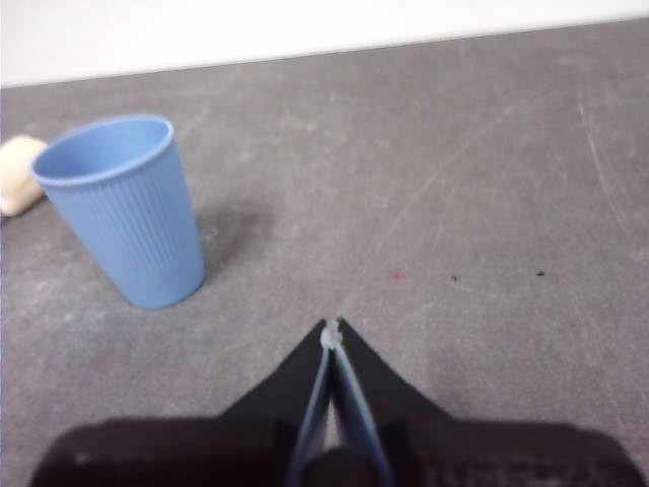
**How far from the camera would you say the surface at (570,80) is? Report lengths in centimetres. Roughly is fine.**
About 51 cm.

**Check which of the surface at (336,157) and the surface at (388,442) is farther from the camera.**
The surface at (336,157).

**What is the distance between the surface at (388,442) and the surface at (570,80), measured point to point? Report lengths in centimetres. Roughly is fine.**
About 55 cm.

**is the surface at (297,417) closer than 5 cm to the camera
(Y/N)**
N.

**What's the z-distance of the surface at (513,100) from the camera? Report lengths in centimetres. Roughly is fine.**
About 49 cm.

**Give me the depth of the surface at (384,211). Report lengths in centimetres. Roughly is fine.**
About 36 cm.

